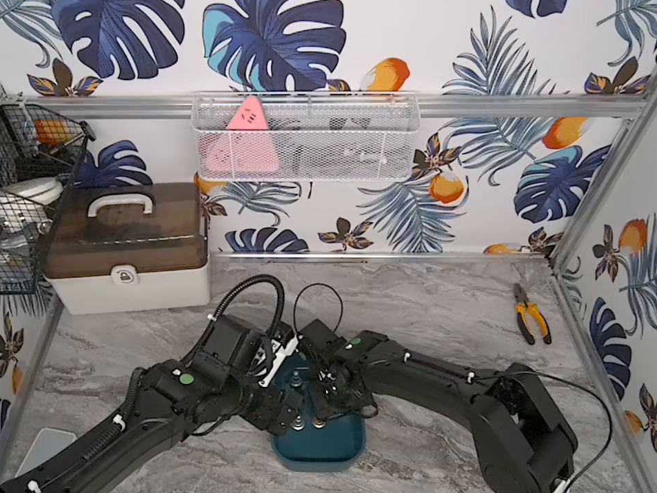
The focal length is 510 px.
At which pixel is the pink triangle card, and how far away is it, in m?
(247, 136), 0.942 m
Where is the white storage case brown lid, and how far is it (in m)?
(123, 247), 1.041 m
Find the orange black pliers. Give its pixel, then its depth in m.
(525, 309), 1.135 m
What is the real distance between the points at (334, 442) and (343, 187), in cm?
55.1
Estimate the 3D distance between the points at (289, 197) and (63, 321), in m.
0.57
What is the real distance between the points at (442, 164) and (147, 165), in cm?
61.9
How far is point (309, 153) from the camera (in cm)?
97.5
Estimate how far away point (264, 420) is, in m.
0.72
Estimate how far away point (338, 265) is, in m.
1.23
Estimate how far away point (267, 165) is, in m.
0.92
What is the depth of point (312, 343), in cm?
77.5
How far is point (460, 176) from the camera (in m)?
1.10
